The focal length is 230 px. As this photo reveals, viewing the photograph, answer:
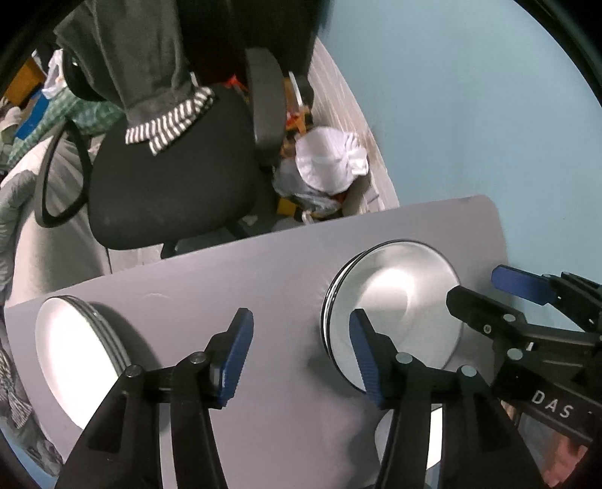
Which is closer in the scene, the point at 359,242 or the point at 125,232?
the point at 359,242

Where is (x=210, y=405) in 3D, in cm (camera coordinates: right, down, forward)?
(-3.3, 5.6, 6.6)

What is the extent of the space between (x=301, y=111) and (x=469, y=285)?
630 millimetres

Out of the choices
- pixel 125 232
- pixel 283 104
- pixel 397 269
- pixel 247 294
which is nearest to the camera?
pixel 397 269

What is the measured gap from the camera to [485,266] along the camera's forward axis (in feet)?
0.772

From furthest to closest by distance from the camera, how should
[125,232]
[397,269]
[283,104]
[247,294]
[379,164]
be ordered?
[379,164]
[125,232]
[283,104]
[247,294]
[397,269]

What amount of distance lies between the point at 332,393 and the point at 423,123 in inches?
18.17

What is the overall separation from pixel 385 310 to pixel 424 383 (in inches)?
4.94

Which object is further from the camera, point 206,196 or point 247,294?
point 206,196

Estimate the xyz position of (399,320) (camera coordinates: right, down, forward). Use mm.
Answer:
(88, 60, 186)

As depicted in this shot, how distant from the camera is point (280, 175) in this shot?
2.121 feet

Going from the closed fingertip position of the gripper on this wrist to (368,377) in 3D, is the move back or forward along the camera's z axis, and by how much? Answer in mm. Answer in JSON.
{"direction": "back", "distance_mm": 47}

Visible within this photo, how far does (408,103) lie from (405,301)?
1.336 feet

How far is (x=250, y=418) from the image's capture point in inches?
7.47

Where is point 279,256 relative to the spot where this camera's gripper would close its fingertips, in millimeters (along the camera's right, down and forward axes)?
(-18, -31, 77)

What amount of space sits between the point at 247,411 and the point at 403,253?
21.0 centimetres

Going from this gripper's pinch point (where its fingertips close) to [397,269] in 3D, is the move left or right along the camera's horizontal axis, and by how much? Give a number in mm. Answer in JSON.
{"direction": "right", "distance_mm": 80}

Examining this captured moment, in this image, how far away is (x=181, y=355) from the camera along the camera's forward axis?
0.616 ft

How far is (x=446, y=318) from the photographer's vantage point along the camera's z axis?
151mm

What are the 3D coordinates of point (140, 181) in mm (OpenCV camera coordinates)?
(-354, -159, 404)

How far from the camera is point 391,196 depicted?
1.787 ft

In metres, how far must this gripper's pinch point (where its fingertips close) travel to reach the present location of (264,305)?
0.079

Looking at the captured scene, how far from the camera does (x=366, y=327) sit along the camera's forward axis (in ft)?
0.330

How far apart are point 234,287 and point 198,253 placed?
0.046 meters

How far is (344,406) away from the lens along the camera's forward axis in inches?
7.96

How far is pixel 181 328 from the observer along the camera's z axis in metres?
0.190

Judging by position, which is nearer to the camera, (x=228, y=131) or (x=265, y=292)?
(x=265, y=292)
